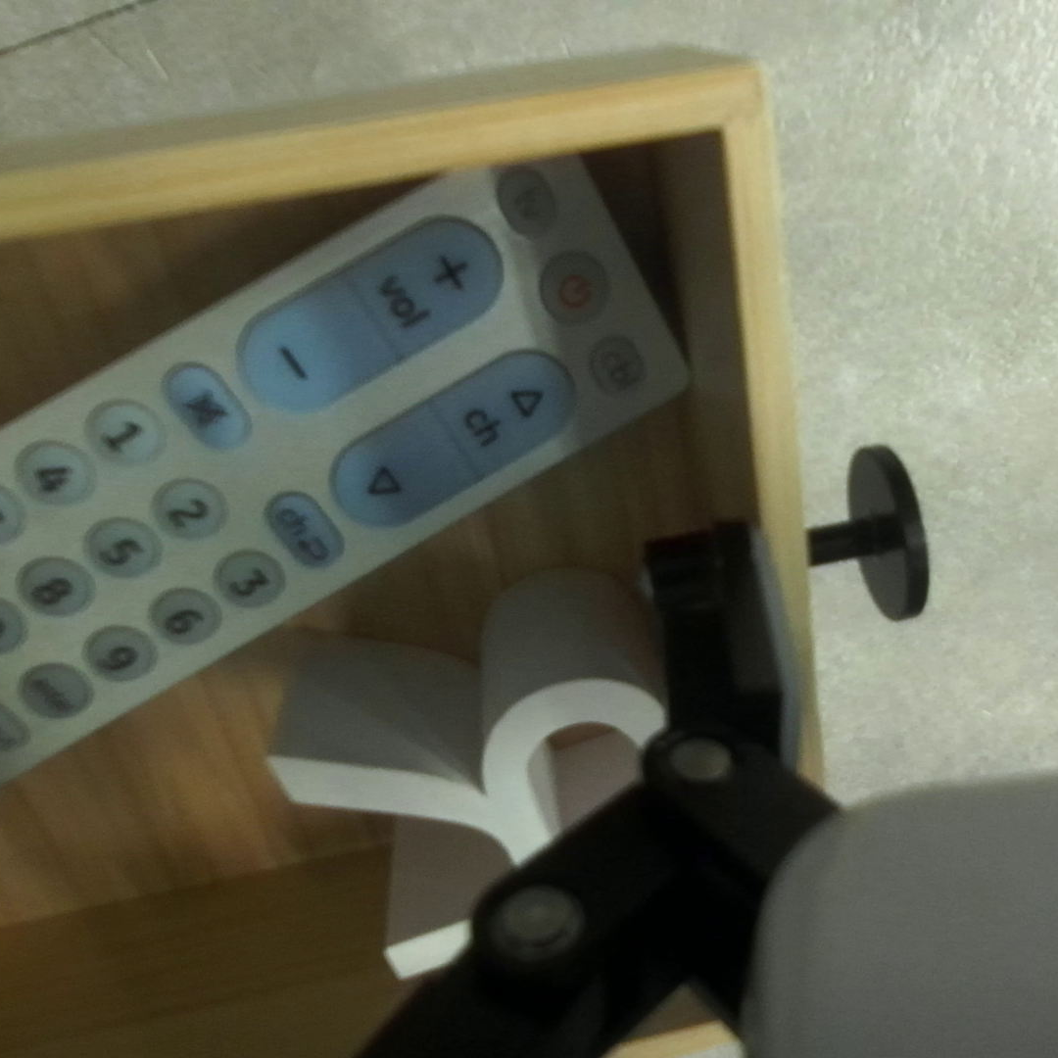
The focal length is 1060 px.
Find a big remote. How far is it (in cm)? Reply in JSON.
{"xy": [452, 343], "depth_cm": 16.3}
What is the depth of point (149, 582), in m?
0.17
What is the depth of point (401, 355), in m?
0.16
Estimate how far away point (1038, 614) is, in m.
0.33
